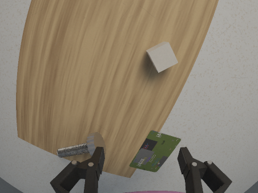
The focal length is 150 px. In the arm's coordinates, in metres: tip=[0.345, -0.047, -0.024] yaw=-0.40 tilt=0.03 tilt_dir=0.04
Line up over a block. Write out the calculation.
Block: pixel (162, 56)
Where the gripper would land: (138, 118)
Gap right in the image ≈ 0.020 m
Gap up in the image ≈ 0.089 m
Image right, in the arm's axes = (cos(yaw), sin(yaw)) = (cos(-0.40), sin(-0.40)) = (0.921, -0.389)
Image up, in the arm's axes = (-sin(yaw), cos(yaw)) = (0.389, 0.921)
Move = gap right × image right + gap up × image up = 0.020 × (0.921, -0.389) + 0.089 × (0.389, 0.921) = (0.053, 0.074) m
New position = tip + move = (0.345, -0.047) + (0.053, 0.074) = (0.398, 0.027) m
Length of the move = √(0.053² + 0.074²) = 0.091 m
Already lined up (within 0.02 m)? 0.091 ≥ 0.02, so no
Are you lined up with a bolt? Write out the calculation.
Bolt: pixel (82, 148)
Where the gripper would land: (138, 118)
Gap right in the image ≈ -0.078 m
Gap up in the image ≈ -0.037 m
Image right, in the arm's axes = (cos(yaw), sin(yaw)) = (cos(-0.40), sin(-0.40)) = (0.921, -0.389)
Image up, in the arm's axes = (-sin(yaw), cos(yaw)) = (0.389, 0.921)
Move = gap right × image right + gap up × image up = -0.078 × (0.921, -0.389) + (-0.037) × (0.389, 0.921) = (-0.086, -0.004) m
New position = tip + move = (0.345, -0.047) + (-0.086, -0.004) = (0.259, -0.051) m
Length of the move = √((-0.086)² + (-0.004)²) = 0.086 m
Lined up (within 0.02 m)? 0.086 ≥ 0.02, so no
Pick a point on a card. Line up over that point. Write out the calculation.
Card: pixel (155, 151)
Where the gripper would land: (138, 118)
Gap right in the image ≈ 0.028 m
Gap up in the image ≈ -0.062 m
Image right, in the arm's axes = (cos(yaw), sin(yaw)) = (cos(-0.40), sin(-0.40)) = (0.921, -0.389)
Image up, in the arm's axes = (-sin(yaw), cos(yaw)) = (0.389, 0.921)
Move = gap right × image right + gap up × image up = 0.028 × (0.921, -0.389) + (-0.062) × (0.389, 0.921) = (0.002, -0.068) m
New position = tip + move = (0.345, -0.047) + (0.002, -0.068) = (0.347, -0.115) m
Length of the move = √(0.002² + (-0.068)²) = 0.068 m
Already lined up (within 0.02 m)? 0.068 ≥ 0.02, so no
